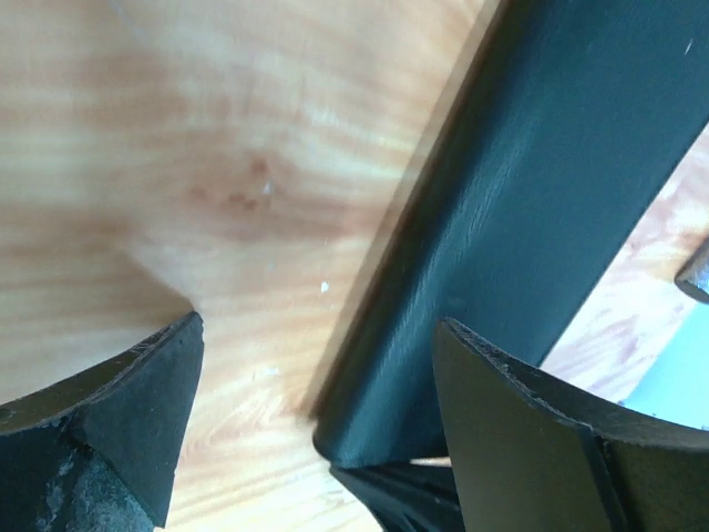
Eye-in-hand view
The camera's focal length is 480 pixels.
the leather seen at <593, 93> distance from lens: 7 in
sideways alignment to the leather seen at <593, 93>: Right by 4 in
